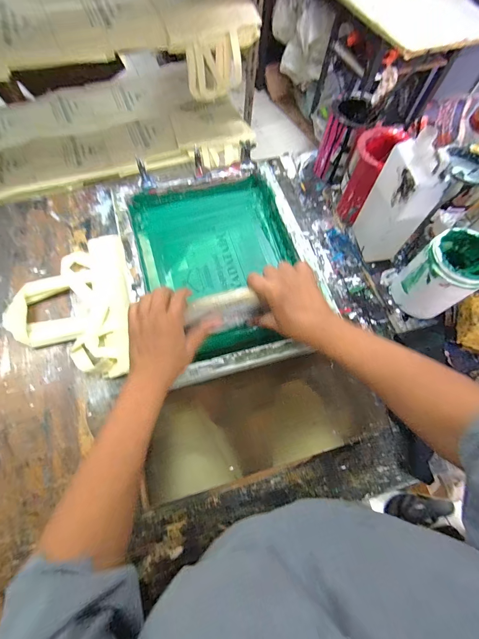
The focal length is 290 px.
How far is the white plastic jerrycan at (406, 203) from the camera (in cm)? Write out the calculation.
Endpoints: (435, 130), (366, 261)
Real size ≈ 26.6 cm
Apparent size = √((435 − 366)² + (261 − 130)²) = 148 px
Depth = focal length × real size / apparent size = 290 × 26.6 / 148 = 52.1 cm
